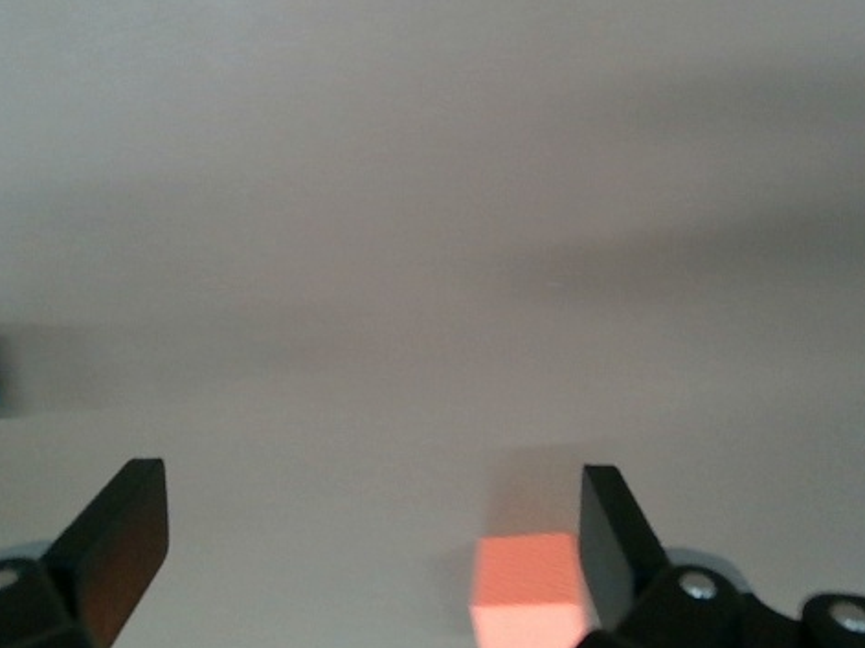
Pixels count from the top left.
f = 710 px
offset from gripper axis to the orange block at (529, 595): Right by 3 inches; down by 7 inches.
end effector to the orange block at (529, 595) axial: 9 inches.
